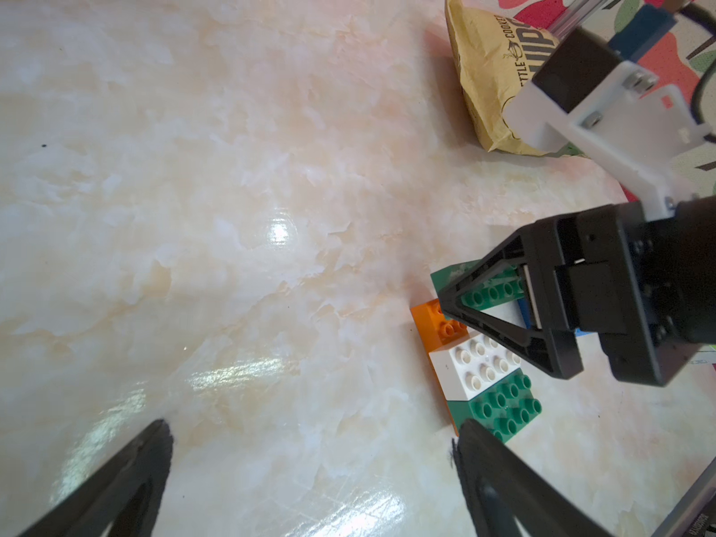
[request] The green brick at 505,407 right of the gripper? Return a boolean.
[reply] true
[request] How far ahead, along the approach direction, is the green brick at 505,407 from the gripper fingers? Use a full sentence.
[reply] Measured along the approach axis, the fingertips are short of the green brick at 505,407 by 2.9 inches.
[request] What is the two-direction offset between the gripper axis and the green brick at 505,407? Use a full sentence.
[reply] The alignment correction needed for the green brick at 505,407 in the tool frame is 4.9 inches to the right and 3.2 inches down.
